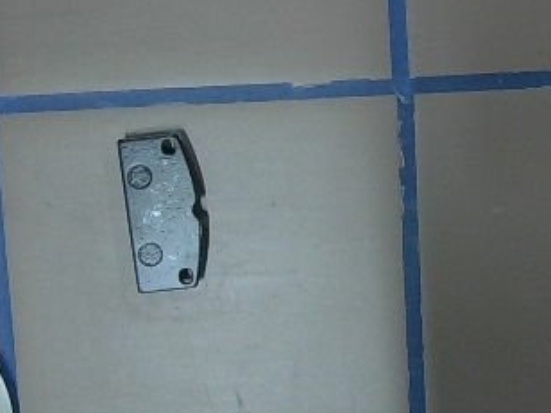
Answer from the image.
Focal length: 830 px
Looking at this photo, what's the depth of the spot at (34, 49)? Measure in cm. Looking through the camera, the spot at (34, 49) is about 48.8 cm away.
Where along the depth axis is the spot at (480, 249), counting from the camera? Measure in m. The range from the camera to the spot at (480, 249) is 0.475 m.
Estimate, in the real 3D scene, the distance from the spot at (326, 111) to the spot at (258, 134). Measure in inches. Going straight from the spot at (326, 111) to the spot at (258, 134) covers 1.6 in.
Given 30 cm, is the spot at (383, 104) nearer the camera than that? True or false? false
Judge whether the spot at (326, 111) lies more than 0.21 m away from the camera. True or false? true
